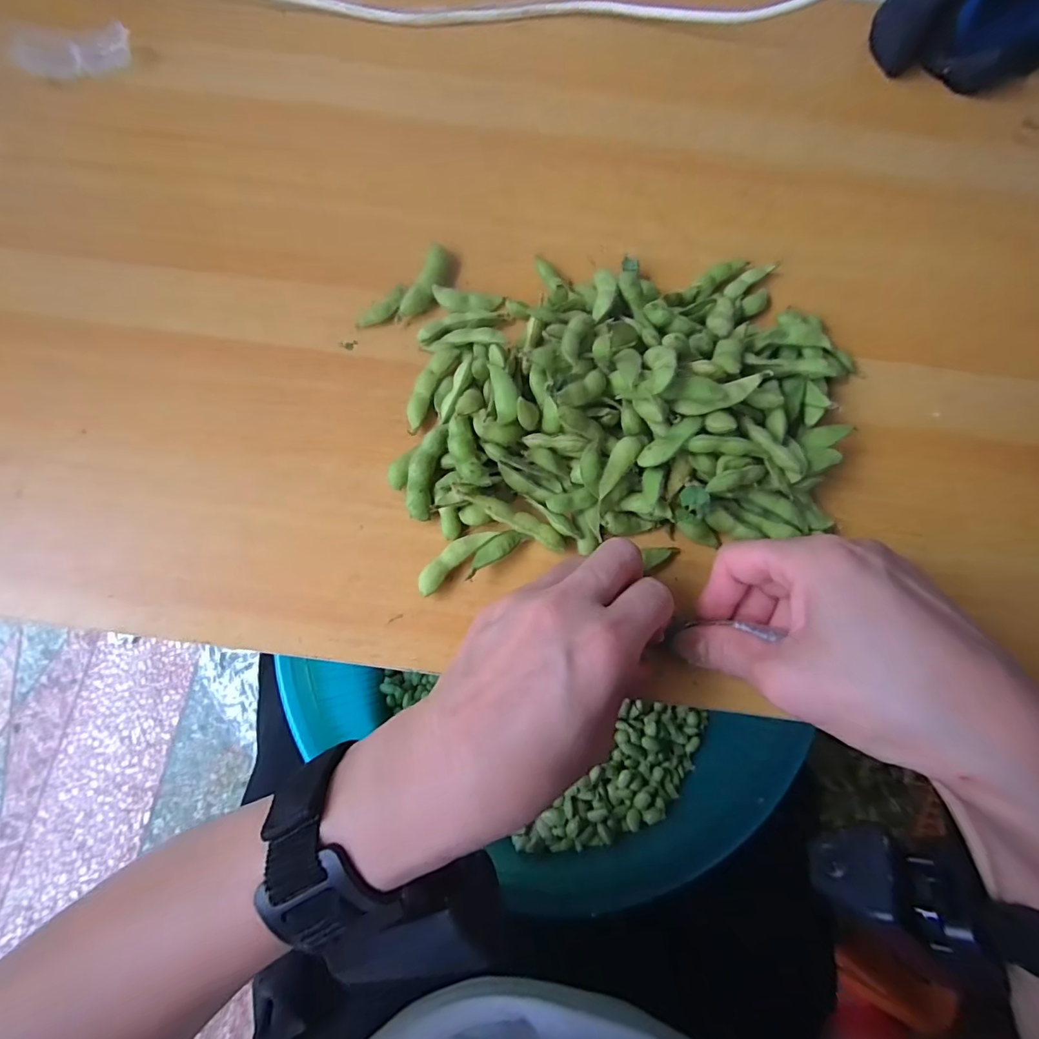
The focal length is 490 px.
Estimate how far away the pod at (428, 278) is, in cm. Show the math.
Opposite edges: (444, 247), (401, 321)
Actual size ≈ 5.4 cm
Size in pixels = √((444 − 401)² + (321 − 247)²) = 86 px
Distance = focal length × actual size ÷ size in pixels = 490 × 5.4 ÷ 86 = 30.8 cm
